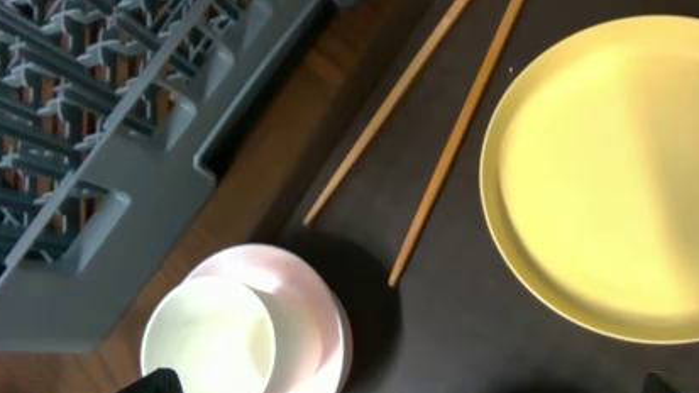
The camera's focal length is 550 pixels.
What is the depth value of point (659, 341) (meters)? 0.263
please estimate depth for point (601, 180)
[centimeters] 30.8
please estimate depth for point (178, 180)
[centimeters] 37.8
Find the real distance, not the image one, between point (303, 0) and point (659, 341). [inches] 11.6
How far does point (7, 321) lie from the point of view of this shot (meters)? 0.340
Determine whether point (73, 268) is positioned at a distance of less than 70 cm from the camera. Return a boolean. true
